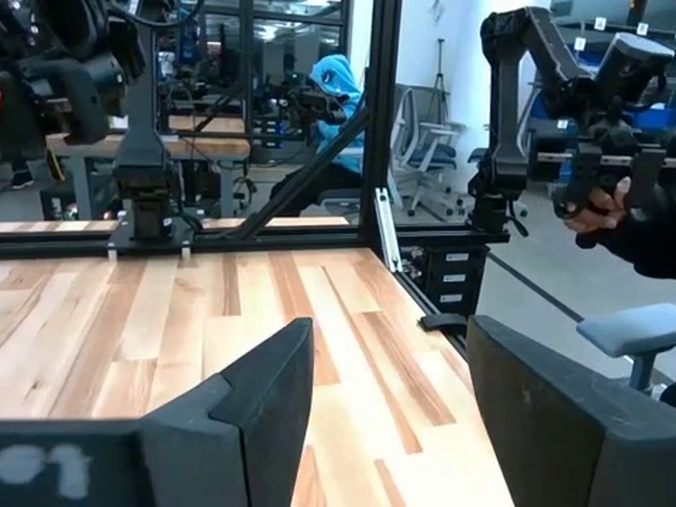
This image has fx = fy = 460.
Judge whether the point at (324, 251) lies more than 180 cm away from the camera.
nope

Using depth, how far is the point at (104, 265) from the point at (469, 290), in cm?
About 63.7 cm.

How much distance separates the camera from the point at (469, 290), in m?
0.882 m.

